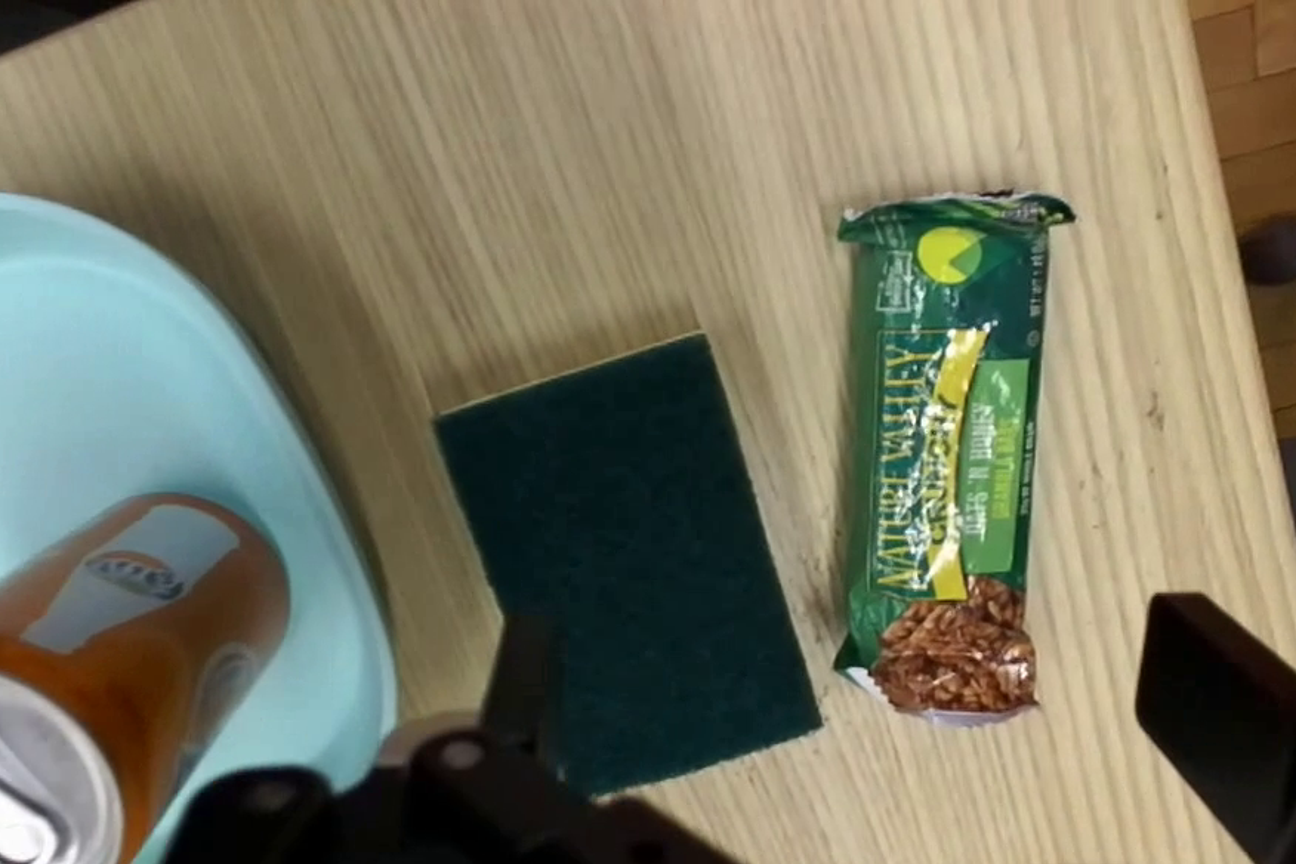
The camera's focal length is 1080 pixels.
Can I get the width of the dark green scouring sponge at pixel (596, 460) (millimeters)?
Approximately 68 millimeters.
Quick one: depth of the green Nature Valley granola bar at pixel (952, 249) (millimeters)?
Approximately 247 millimeters.
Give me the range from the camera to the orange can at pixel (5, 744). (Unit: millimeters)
Approximately 183 millimeters.
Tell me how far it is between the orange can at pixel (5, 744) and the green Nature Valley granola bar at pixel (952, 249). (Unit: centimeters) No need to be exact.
Approximately 21 centimeters.
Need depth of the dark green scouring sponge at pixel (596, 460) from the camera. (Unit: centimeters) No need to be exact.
Approximately 26 centimeters.
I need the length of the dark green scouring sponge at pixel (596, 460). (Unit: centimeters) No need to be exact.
Approximately 11 centimeters.
